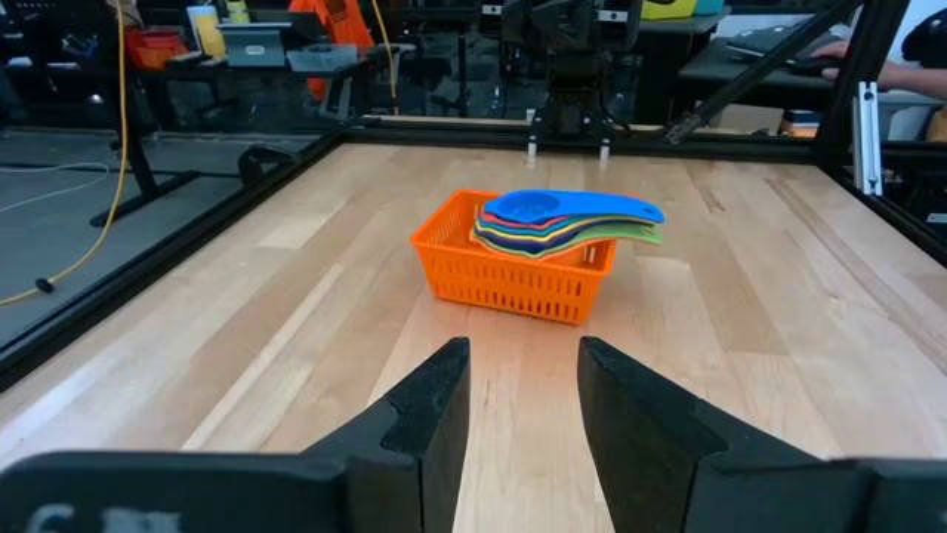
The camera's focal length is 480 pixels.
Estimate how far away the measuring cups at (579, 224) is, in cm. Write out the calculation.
True size ≈ 13.9 cm
Edges: (475, 224), (662, 224)
Size in pixels = 662 − 475 = 187 px
Depth = focal length × true size ÷ size in pixels = 480 × 13.9 ÷ 187 = 35.7 cm
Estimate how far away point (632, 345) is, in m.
0.350
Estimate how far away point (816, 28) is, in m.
0.589
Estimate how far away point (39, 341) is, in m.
0.336
